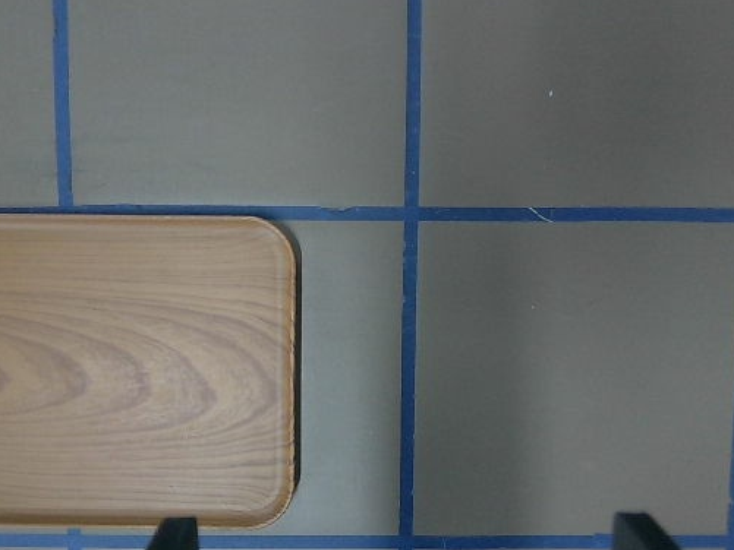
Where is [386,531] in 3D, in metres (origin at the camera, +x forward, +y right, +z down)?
(0.498, 0.014, 0.190)

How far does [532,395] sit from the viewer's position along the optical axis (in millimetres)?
494

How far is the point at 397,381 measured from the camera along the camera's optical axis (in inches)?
19.30

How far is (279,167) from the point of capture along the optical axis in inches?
18.81

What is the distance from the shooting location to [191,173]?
1.563 ft

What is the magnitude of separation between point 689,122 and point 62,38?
442 mm

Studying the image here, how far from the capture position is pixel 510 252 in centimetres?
48.6

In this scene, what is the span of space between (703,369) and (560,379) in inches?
4.11

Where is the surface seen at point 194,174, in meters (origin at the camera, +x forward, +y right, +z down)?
(0.476, -0.122, -0.071)

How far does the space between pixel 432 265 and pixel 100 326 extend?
242 mm

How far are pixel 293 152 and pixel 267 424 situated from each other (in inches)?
7.73

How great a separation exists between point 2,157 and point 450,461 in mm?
387

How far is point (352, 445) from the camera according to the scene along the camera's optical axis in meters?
0.493

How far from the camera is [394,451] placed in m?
0.494

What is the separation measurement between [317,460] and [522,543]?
164 millimetres

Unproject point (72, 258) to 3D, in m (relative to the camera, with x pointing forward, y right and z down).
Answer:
(0.477, -0.209, -0.012)

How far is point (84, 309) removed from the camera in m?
0.479

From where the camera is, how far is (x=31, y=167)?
0.473 metres
